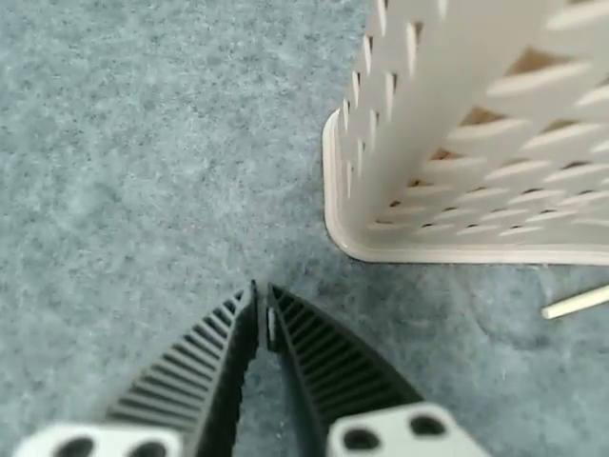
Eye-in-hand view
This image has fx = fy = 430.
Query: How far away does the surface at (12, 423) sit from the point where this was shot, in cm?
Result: 13.3
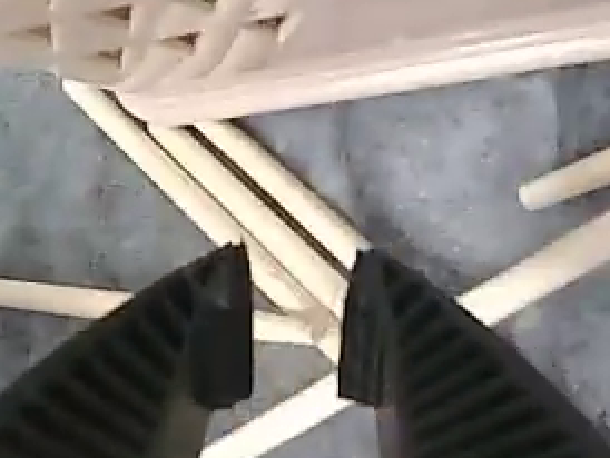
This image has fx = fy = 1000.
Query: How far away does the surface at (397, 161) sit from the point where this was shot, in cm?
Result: 17.4
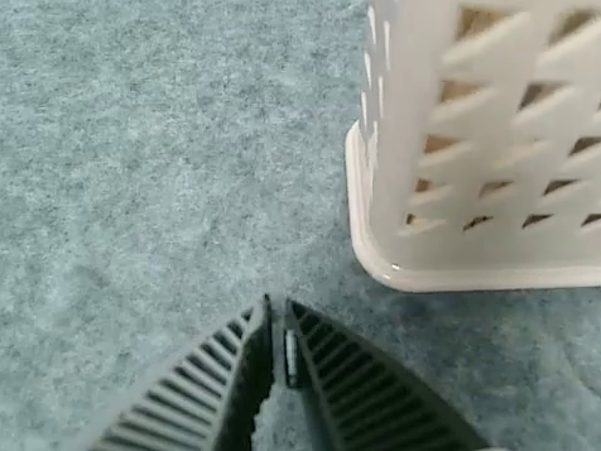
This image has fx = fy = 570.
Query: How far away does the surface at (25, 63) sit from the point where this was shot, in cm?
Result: 20.3
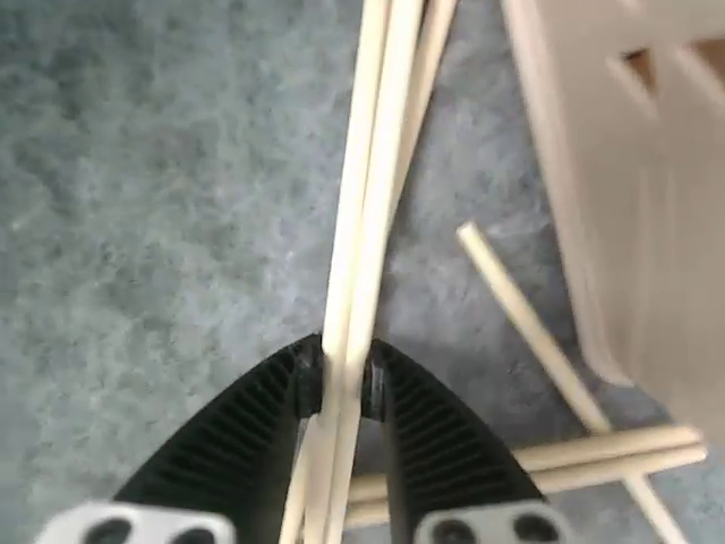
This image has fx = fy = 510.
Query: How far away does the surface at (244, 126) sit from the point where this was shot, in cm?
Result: 11.2
